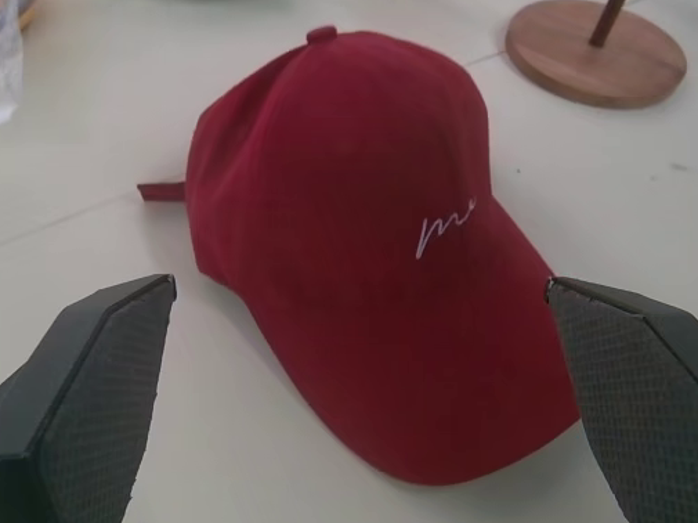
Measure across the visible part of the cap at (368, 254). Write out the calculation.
Actual span ≈ 19.4 cm
Edges: (288, 51), (459, 482)
Apparent span = sqrt((459 - 288)^2 + (482 - 51)^2) = 464 px
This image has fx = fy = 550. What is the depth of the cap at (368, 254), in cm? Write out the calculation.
Depth = focal length * actual span / apparent span = 550 * 19.4 / 464 = 23.0 cm
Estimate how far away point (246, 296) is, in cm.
24.6
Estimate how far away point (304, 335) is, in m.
0.239
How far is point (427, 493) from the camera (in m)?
0.220
